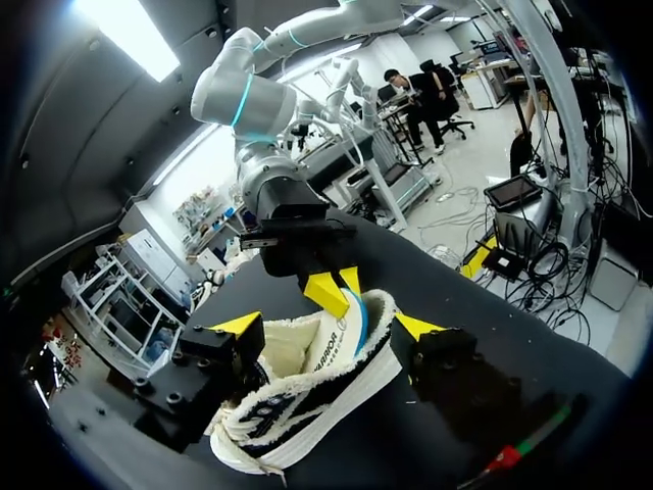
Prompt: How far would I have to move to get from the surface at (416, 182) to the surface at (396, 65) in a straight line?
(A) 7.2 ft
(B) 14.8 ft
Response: B

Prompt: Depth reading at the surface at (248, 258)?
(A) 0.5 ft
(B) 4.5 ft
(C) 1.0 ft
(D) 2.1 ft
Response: B

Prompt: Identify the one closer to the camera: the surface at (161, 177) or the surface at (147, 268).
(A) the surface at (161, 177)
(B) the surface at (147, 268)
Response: B

